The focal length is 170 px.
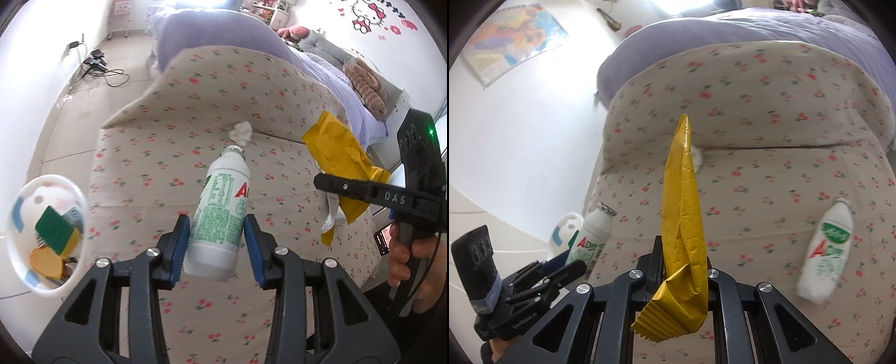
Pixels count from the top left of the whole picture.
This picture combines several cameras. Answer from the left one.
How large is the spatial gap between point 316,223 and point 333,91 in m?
0.433

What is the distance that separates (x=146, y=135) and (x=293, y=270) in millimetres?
266

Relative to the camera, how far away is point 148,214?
0.629 feet

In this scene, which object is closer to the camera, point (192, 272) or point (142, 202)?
point (192, 272)

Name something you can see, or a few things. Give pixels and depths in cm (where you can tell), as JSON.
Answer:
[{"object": "white tissue wad", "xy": [241, 131], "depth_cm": 29.3}, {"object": "white bin", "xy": [55, 190]}, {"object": "cherry-print cover", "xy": [178, 146], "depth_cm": 26.4}, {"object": "purple bed", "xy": [223, 30], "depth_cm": 20.3}, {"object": "white drink bottle", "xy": [220, 212], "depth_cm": 11.4}]

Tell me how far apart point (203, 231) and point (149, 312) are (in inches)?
2.67

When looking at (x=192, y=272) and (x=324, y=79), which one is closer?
(x=192, y=272)

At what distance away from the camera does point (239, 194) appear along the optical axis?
0.126 metres

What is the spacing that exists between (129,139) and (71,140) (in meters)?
0.610

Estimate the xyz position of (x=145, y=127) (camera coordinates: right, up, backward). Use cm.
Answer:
(-12.1, 8.2, -26.5)

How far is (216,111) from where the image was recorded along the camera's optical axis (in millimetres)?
279

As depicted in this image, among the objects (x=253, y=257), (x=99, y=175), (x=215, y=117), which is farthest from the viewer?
(x=215, y=117)

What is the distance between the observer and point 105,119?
0.675m

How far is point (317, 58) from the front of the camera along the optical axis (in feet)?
4.002

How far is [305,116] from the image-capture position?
30.4 cm

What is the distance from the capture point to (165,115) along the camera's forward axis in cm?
26.9

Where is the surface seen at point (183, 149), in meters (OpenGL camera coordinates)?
(-0.050, 0.041, -0.262)

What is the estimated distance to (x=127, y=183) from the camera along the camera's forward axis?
0.204 m
